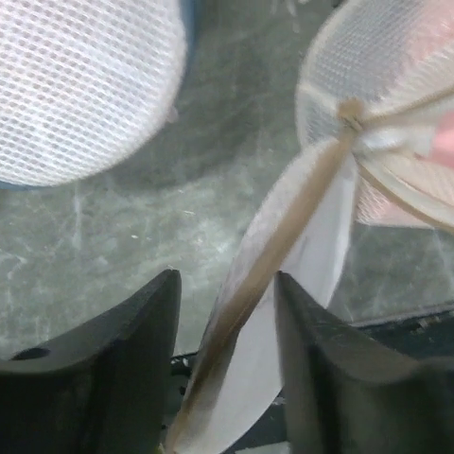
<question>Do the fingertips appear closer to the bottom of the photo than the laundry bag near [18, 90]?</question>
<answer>yes</answer>
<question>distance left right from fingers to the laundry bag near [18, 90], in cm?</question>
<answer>9.4 left</answer>
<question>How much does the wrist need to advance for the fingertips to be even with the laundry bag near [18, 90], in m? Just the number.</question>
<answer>0.078</answer>
